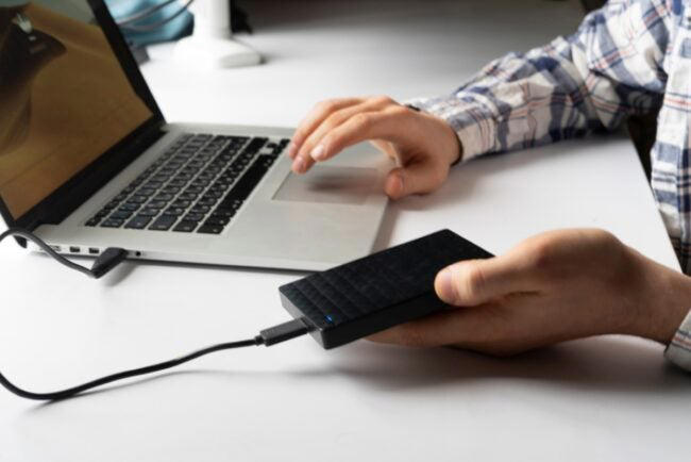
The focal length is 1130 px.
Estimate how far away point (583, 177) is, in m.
0.859
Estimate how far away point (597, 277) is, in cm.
64.6
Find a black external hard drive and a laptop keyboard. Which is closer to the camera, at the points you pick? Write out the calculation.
Black external hard drive: pixel (376, 290), depth ≈ 64.7 cm
Laptop keyboard: pixel (192, 185), depth ≈ 82.1 cm
Depths: 64.7 < 82.1
Answer: black external hard drive
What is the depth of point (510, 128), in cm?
92.5
